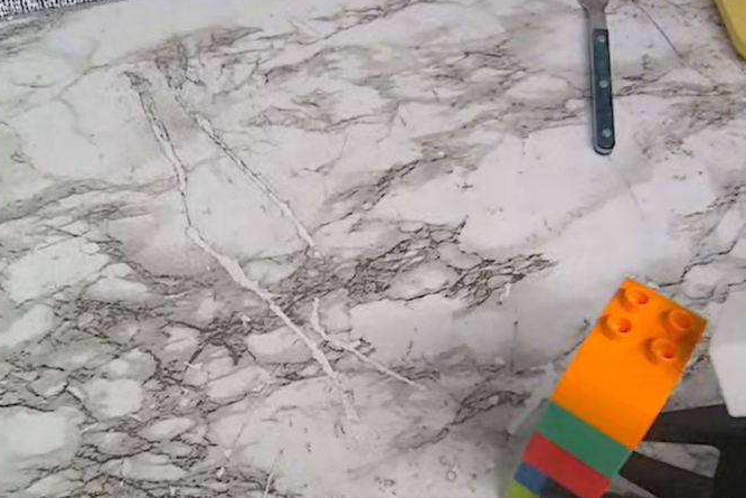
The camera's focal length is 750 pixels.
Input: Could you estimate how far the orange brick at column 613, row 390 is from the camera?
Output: The orange brick at column 613, row 390 sits 255 millimetres from the camera.
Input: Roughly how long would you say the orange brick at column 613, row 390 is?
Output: Lengthwise, the orange brick at column 613, row 390 comes in at around 47 millimetres.
